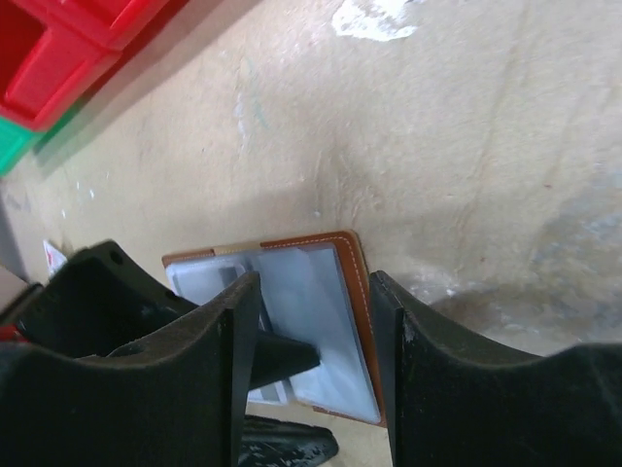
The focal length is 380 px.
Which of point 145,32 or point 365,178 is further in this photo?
point 145,32

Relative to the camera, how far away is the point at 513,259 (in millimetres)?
136

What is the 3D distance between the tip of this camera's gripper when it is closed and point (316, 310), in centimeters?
4.9

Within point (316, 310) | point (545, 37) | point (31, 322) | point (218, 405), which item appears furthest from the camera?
point (316, 310)

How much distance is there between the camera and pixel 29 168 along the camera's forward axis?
367mm

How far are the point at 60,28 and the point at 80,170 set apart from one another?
15.9 cm

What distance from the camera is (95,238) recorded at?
0.329 meters

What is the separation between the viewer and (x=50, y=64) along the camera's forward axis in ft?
0.663

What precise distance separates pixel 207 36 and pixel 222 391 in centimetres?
16.9

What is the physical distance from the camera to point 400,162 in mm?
150

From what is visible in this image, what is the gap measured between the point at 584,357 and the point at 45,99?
287 millimetres

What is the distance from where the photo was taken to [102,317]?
0.561 feet

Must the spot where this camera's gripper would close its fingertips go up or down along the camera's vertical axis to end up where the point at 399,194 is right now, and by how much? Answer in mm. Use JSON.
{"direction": "up", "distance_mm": 34}

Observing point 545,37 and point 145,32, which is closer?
point 545,37

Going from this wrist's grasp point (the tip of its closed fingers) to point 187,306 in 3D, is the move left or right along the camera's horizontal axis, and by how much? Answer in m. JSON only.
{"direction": "left", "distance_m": 0.064}

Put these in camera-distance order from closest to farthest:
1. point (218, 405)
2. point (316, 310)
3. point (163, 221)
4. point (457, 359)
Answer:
point (457, 359)
point (218, 405)
point (316, 310)
point (163, 221)

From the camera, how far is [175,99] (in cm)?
21.4

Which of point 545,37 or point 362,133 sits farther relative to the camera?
point 362,133

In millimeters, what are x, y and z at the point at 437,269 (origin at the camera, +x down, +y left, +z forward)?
(13, -49, 155)

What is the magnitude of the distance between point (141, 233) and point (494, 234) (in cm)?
24.2

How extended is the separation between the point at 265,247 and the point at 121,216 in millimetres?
148

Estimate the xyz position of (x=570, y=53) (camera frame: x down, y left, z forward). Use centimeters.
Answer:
(-5.4, -7.4, 10.9)

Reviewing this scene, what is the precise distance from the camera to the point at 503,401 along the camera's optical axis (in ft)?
0.160

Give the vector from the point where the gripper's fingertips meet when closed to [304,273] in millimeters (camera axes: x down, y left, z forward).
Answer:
(2, 5, 42)

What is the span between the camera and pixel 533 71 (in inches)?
4.56

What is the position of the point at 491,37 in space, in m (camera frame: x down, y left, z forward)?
(-0.064, -0.055, 0.119)
